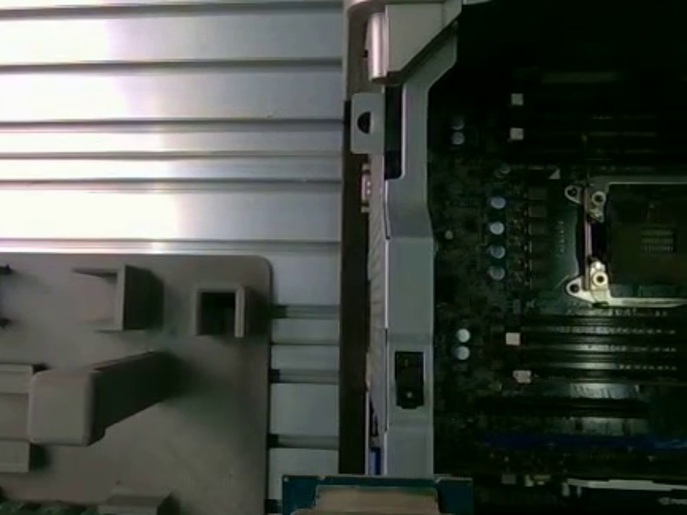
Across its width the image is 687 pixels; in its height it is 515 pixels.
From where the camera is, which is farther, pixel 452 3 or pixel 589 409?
pixel 589 409

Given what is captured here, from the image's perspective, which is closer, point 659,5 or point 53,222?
point 659,5

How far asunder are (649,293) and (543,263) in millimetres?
60

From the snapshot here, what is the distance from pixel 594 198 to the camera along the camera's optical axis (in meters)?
0.371

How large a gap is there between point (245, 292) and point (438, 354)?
11.6cm

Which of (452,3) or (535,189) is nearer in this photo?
(452,3)

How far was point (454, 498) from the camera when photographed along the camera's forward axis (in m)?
0.163

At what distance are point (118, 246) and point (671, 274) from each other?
0.328m

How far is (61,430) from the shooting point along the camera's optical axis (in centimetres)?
23.9

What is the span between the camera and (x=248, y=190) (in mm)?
391

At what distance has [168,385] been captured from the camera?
1.228ft

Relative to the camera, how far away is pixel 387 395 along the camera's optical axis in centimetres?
21.9

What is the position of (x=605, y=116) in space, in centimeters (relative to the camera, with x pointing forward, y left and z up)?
(37.3, -14.9, 8.1)

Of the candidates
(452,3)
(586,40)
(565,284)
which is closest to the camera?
(452,3)

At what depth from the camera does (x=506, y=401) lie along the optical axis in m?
0.362

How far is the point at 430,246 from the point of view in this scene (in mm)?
224

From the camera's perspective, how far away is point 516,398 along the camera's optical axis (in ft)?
1.189

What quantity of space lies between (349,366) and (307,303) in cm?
4.7

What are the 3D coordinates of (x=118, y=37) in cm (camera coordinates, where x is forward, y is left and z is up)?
(40.0, 14.8, 14.5)

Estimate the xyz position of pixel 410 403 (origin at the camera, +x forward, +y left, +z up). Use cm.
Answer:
(21.8, -2.2, -5.0)

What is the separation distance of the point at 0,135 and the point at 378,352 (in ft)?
1.018

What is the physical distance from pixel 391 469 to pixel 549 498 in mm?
180

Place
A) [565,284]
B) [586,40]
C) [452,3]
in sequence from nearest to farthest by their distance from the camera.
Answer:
[452,3]
[586,40]
[565,284]
